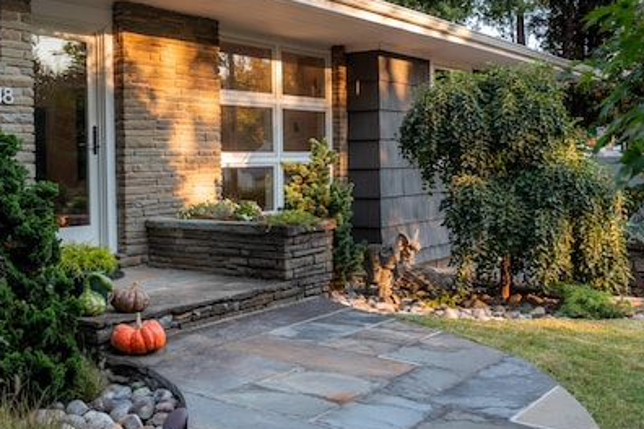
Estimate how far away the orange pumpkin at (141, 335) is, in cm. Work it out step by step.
Opposite edges: (109, 338), (166, 337)
True span: about 32.2 cm
Span in the image = sqrt((166 - 109)^2 + (338 - 337)^2) = 57 px
Focal length: about 740 px
Distance = focal length * true span / span in the image = 740 * 32.2 / 57 = 418.0 cm
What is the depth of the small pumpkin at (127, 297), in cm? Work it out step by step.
Opposite edges: (110, 298), (147, 298)
True span: about 22.5 cm
Span in the image = 147 - 110 = 37 px
Distance = focal length * true span / span in the image = 740 * 22.5 / 37 = 450.0 cm
